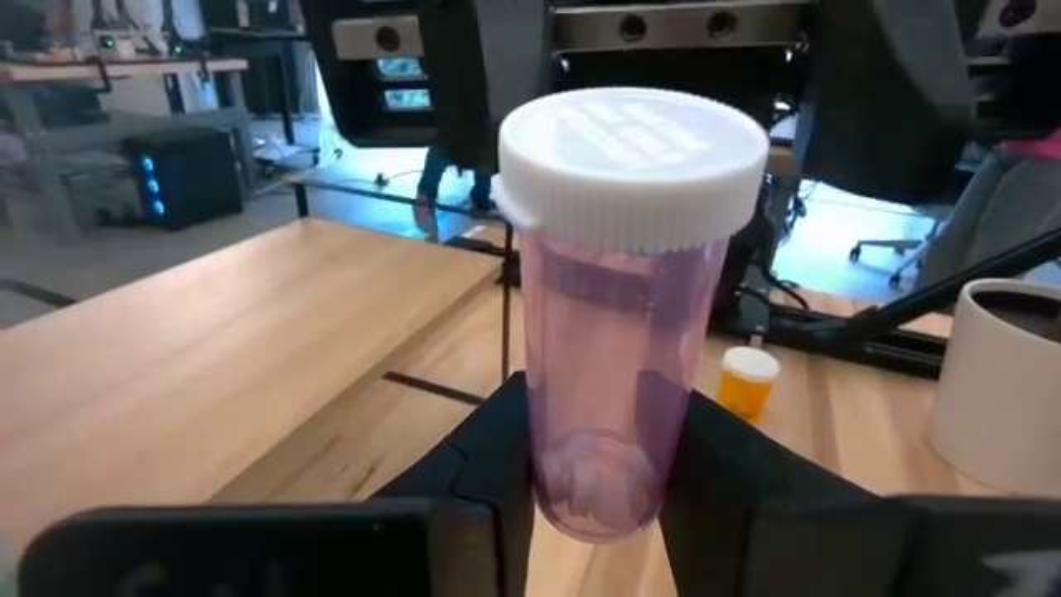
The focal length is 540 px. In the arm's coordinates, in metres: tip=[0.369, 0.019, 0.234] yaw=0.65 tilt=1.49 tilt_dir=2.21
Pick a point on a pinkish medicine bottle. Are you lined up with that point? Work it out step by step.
Pinkish medicine bottle: pixel (617, 315)
Going straight down, the gripper lands: below the picture
Error right in the picture ≈ -0.003 m
Error up in the picture ≈ -0.034 m, after correcting for the viewing angle (in raw pixels, the point is above the landing spot)
Picture right, in the arm's axes = (cos(yaw), sin(yaw)) = (cos(0.65), sin(0.65)) = (0.796, 0.605)
Picture up, in the arm's axes = (-sin(yaw), cos(yaw)) = (-0.605, 0.796)
Move = error right * picture right + error up * picture up = -0.003 * (0.796, 0.605) + (-0.034) * (-0.605, 0.796) = (0.018, -0.029) m
Target = tip + move = (0.369, 0.019) + (0.018, -0.029) = (0.387, -0.010) m
Distance to move = sqrt(0.018^2 + (-0.029)^2) = 0.034 m
Lined up (within 0.02 m)? 0.034 >= 0.02, so no
